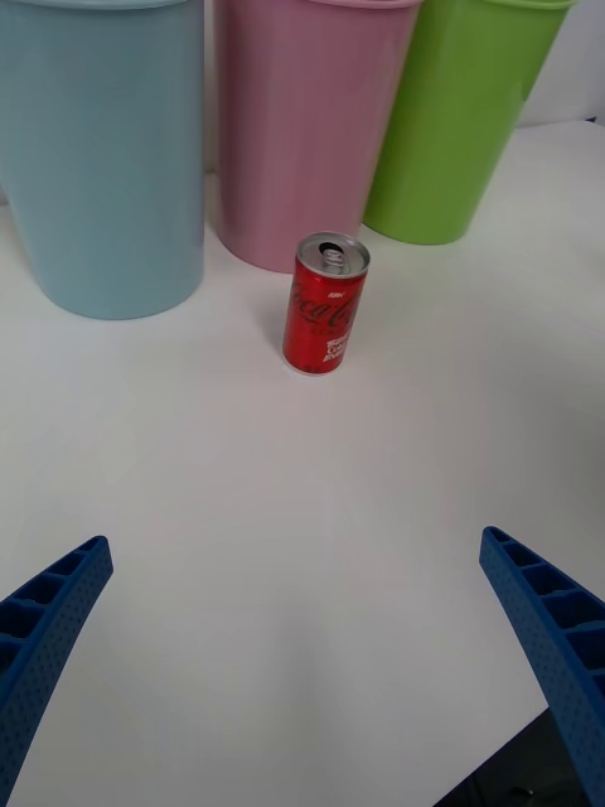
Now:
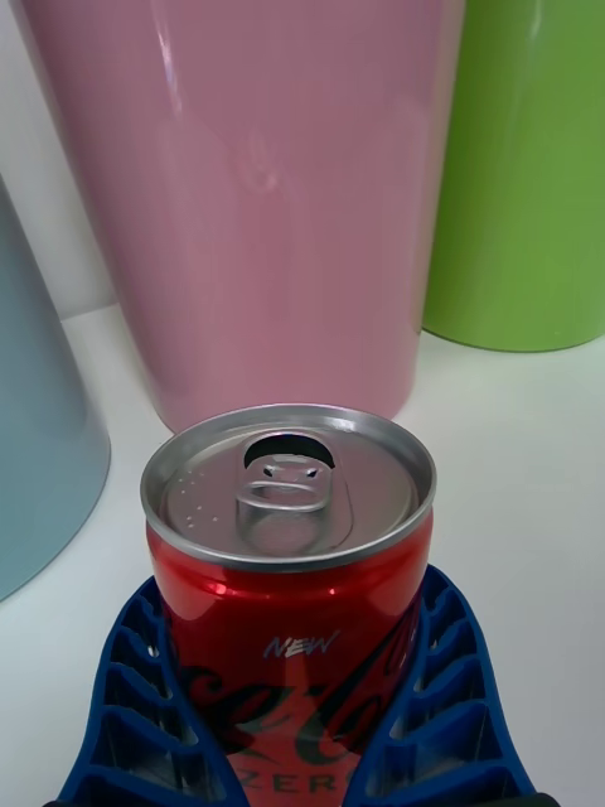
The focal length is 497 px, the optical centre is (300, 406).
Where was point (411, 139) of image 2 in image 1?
[369, 137]
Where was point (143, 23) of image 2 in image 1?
[285, 86]
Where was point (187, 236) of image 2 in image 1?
[276, 160]
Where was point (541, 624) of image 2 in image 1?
[387, 337]
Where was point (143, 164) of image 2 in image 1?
[267, 129]
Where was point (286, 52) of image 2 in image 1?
[331, 105]
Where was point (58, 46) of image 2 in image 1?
[246, 79]
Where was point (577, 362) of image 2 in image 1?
[436, 252]
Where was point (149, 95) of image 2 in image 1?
[278, 107]
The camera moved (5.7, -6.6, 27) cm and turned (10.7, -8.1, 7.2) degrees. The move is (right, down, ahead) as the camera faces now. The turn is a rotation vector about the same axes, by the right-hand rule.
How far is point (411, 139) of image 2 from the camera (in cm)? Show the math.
Match in image 1: (369, 137)
Lens distortion: small
With the camera's turn undone = (369, 137) rotated by (-10.7, 8.1, -7.2) degrees = (407, 232)
Disparity in y = 232 − 139 = 93 px
Pixels from centre = 232 − 406 = -174 px
Depth = (focal length × move down − pixels from centre × move ahead) / disparity = (497 × (-6.6) − (-174) × 27) / 93 = (-3280.2 − (-4698)) / 93 = 1417.8 / 93 = 15.2 cm
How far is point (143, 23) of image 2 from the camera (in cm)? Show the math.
Match in image 1: (285, 86)
Lens distortion: small
With the camera's turn undone = (285, 86) rotated by (-10.7, 8.1, -7.2) degrees = (323, 204)
Disparity in y = 204 − 23 = 181 px
Pixels from centre = 204 − 406 = -202 px
Depth = (focal length × move down − pixels from centre × move ahead) / disparity = (497 × (-6.6) − (-202) × 27) / 181 = (-3280.2 − (-5454)) / 181 = 2173.8 / 181 = 12.0 cm
